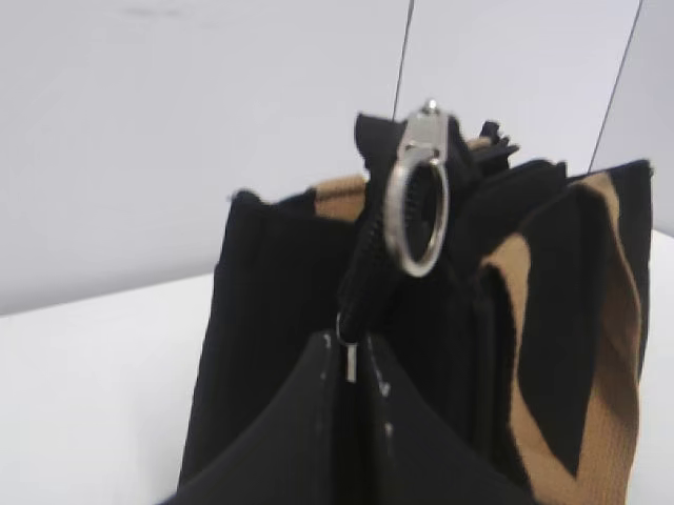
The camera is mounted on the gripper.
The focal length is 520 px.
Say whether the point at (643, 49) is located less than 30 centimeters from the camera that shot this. No
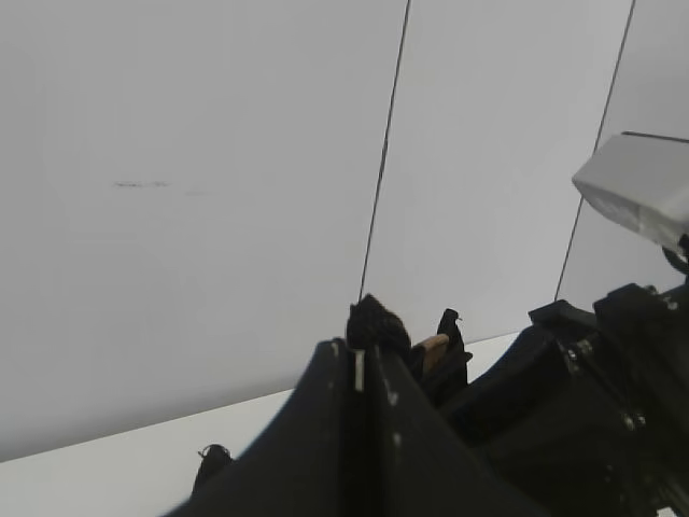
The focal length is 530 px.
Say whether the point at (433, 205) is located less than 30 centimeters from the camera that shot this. No
